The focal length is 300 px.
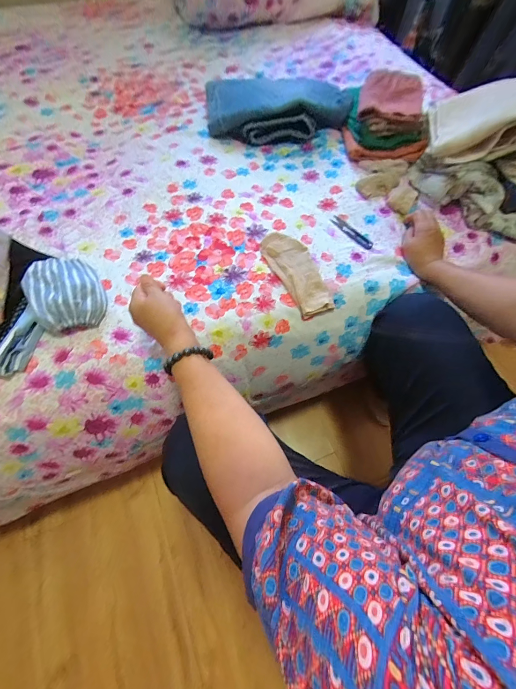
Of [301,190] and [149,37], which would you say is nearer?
[301,190]

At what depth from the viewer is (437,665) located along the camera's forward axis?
0.418 feet

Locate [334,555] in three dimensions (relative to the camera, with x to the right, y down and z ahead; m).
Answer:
(0.053, 0.146, 0.207)

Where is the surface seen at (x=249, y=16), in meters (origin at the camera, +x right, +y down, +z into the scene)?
(-0.029, -1.110, 1.015)

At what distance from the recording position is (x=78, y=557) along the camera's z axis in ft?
2.41

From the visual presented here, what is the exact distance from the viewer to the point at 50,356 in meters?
0.46

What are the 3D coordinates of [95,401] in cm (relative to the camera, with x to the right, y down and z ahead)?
(-25.7, 9.0, 47.4)

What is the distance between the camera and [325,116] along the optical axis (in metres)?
0.70

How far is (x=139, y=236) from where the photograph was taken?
56.9 centimetres

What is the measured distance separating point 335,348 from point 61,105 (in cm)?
92.5

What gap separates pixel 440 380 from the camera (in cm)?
50.2

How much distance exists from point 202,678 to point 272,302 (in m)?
0.83

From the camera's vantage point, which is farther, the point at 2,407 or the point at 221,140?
the point at 221,140

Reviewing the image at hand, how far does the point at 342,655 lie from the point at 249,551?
0.12 m

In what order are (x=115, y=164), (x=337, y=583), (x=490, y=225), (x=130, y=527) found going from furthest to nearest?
(x=130, y=527), (x=115, y=164), (x=490, y=225), (x=337, y=583)

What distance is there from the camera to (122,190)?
2.028 feet

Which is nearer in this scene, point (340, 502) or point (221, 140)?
point (340, 502)

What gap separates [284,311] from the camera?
0.53 metres

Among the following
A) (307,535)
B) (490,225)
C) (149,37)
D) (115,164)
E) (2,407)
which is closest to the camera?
(307,535)

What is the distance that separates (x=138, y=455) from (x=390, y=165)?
2.680 feet

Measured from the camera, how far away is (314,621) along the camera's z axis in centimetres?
17.9

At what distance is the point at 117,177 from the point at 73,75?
18.64 inches

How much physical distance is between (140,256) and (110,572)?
74.1 cm
